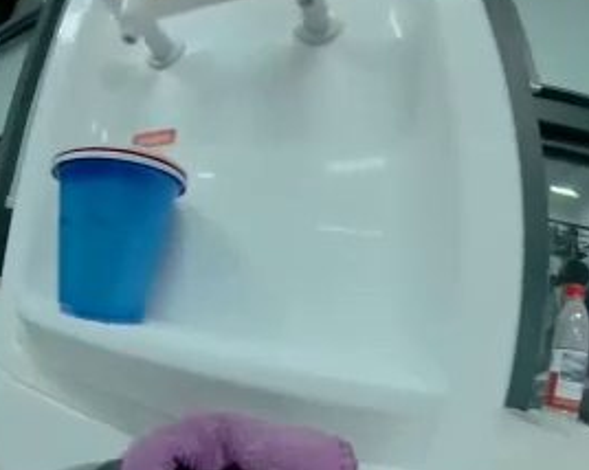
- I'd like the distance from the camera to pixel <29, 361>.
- Around 15 centimeters.
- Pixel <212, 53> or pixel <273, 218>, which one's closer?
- Pixel <273, 218>.
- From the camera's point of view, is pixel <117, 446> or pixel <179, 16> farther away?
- Pixel <179, 16>.
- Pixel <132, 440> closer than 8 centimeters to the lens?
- No.
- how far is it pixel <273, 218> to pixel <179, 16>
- Around 18 centimeters.
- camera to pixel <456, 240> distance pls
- Around 16 centimeters.
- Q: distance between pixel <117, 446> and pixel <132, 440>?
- Around 1 centimeter.
